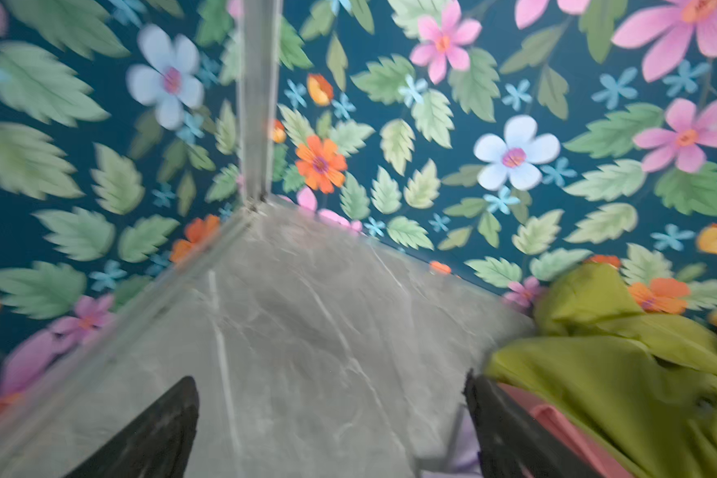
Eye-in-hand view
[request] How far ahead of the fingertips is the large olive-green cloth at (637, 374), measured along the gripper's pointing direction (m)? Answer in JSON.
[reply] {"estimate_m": 0.103}
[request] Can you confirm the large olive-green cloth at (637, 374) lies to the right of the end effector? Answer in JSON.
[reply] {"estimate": true}
